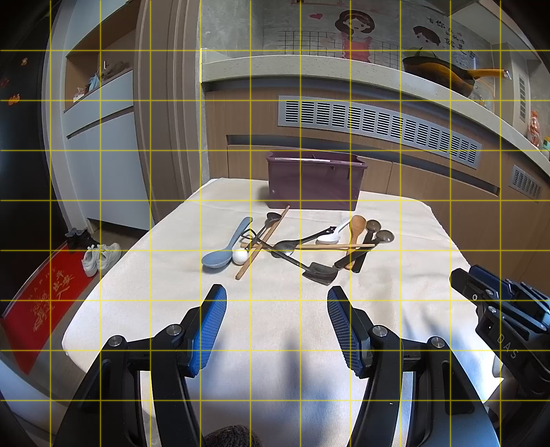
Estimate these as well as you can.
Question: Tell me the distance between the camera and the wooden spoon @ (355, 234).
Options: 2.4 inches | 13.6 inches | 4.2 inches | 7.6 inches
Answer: 13.6 inches

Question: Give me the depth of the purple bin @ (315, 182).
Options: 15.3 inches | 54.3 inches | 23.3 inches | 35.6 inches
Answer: 15.3 inches

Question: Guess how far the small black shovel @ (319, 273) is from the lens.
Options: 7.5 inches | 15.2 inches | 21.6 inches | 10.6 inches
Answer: 10.6 inches

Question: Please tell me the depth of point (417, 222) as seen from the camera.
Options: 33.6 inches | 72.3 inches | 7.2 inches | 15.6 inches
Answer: 15.6 inches

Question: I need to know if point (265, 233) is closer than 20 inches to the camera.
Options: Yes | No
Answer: Yes

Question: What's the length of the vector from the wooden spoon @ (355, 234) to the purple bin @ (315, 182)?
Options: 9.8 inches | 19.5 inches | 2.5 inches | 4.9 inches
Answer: 4.9 inches

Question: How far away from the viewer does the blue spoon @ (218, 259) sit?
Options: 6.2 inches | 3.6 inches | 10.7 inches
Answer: 10.7 inches

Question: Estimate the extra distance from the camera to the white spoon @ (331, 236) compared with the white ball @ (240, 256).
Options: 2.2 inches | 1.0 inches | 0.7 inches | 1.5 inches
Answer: 2.2 inches

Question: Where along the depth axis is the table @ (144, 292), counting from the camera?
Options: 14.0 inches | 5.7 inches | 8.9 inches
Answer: 8.9 inches

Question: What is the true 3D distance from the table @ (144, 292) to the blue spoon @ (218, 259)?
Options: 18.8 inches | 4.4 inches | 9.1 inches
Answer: 4.4 inches

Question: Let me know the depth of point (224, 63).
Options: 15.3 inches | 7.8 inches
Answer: 15.3 inches

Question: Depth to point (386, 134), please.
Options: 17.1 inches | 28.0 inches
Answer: 17.1 inches

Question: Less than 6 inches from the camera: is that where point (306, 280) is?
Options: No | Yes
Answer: No

